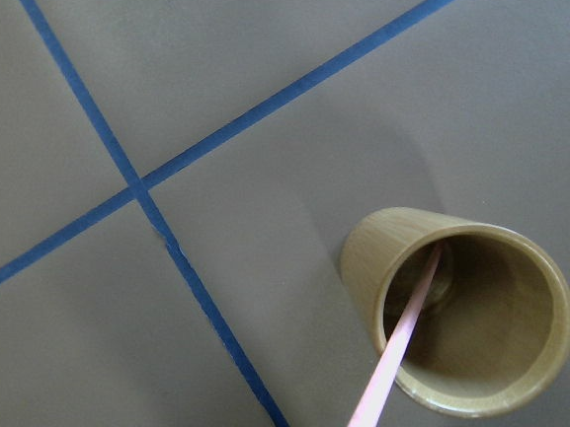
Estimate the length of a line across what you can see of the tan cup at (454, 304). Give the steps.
Real size ~ 8.1 cm
Edges: (432, 408), (472, 222)
Size in the image = sqrt((472 - 432)**2 + (408 - 222)**2) = 190 px
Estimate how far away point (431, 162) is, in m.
0.317
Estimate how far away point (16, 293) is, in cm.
34.3
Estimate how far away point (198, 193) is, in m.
0.330
